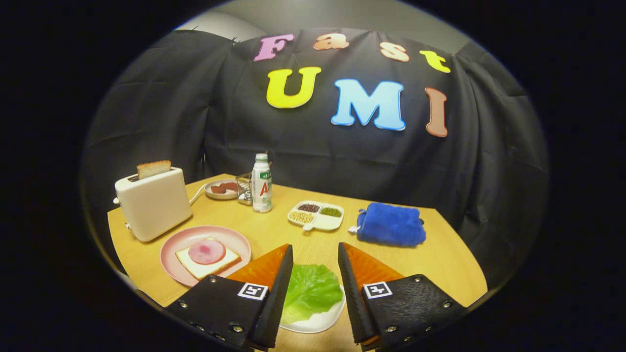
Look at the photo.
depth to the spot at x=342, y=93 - 61 centimetres
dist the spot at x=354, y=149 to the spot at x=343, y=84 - 36 centimetres
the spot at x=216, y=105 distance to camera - 72 centimetres
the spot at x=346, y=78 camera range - 57 centimetres
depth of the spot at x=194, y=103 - 58 centimetres
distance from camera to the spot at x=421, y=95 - 48 centimetres
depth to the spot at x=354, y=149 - 67 centimetres
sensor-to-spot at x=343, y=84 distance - 59 centimetres
